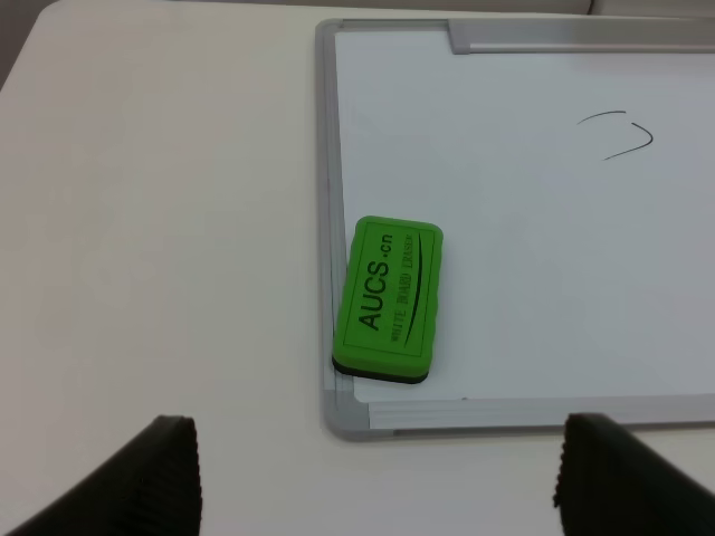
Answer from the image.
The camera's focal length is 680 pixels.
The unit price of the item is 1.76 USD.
Please tell me the depth of pixel 677,25 as seen from the camera.
62.2 cm
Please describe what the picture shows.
The picture shows a green whiteboard eraser resting on a grey-framed whiteboard that lies on a pale surface, with two dark gripper fingers visible at the bottom edge.
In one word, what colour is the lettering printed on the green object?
Black
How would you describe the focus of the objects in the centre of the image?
Reasonably sharp and clear
Check: pixel 89,98 nearer than 40 cm to camera?
No
What depth would a depth sensor at the camera report for the eraser at 388,299?
40.9 cm
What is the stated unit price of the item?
The stated unit price is 1.76 USD.
Estimate depth: pixel 559,255.
46.3 cm
